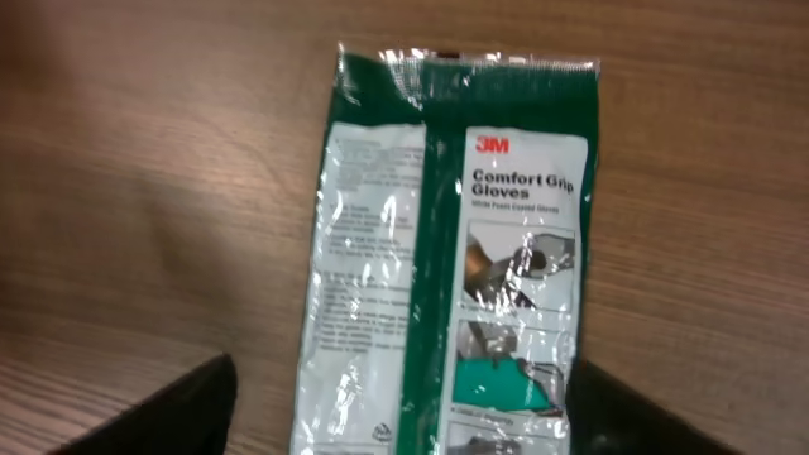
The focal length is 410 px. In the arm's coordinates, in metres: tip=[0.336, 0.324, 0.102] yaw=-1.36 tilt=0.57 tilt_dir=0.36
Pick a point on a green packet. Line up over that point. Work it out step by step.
Green packet: pixel (443, 321)
Going straight down, the gripper lands at: (422, 327)
Error right in the picture: about 0.010 m
Error up in the picture: about 0.003 m
Picture right, in the arm's axes = (cos(yaw), sin(yaw)) = (cos(-1.36), sin(-1.36)) = (0.209, -0.978)
Picture up, in the arm's axes = (-sin(yaw), cos(yaw)) = (0.978, 0.209)
Move = error right * picture right + error up * picture up = 0.010 * (0.209, -0.978) + 0.003 * (0.978, 0.209) = (0.005, -0.009) m
Target = tip + move = (0.336, 0.324) + (0.005, -0.009) = (0.341, 0.315) m
Length of the move = sqrt(0.005^2 + (-0.009)^2) = 0.010 m
Lined up before moving (within 0.02 m)? 0.010 < 0.02, so yes
